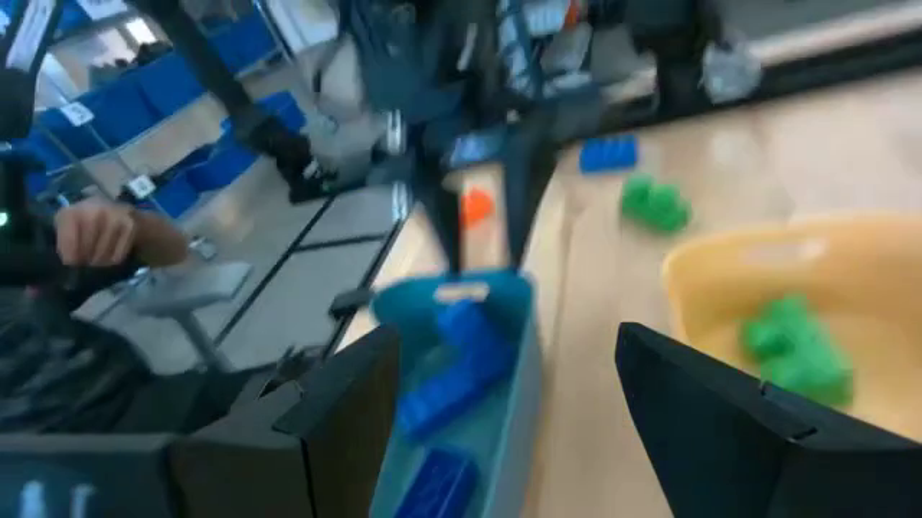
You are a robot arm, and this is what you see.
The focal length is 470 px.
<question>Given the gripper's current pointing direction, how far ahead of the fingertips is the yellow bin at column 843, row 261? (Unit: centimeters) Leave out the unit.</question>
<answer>16.5</answer>
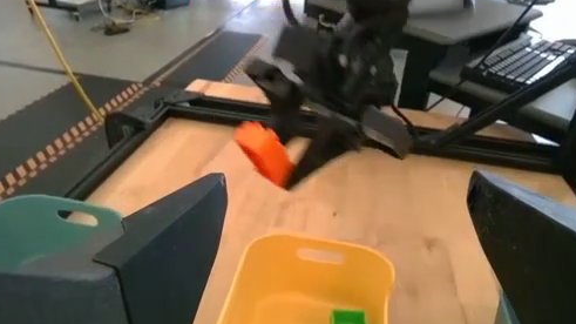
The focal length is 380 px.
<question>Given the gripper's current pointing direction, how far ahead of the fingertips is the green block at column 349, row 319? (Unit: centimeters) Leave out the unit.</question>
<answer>17.4</answer>
